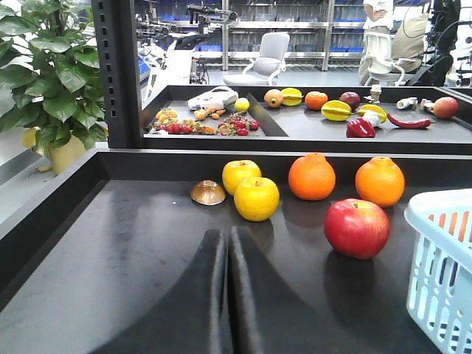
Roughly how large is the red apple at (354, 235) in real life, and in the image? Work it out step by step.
Real size ≈ 8.9 cm
Edges: (349, 256), (363, 200)
Size in the image = √((363 − 349)² + (256 − 200)²) = 58 px
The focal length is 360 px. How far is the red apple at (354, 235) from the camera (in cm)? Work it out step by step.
Depth = focal length × real size ÷ size in the image = 360 × 8.9 ÷ 58 = 55.2 cm
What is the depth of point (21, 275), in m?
0.520
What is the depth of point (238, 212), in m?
0.703
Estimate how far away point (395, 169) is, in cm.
70.7
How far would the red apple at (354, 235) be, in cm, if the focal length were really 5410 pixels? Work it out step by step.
Depth = focal length × real size ÷ size in the image = 5410 × 8.9 ÷ 58 = 830.2 cm
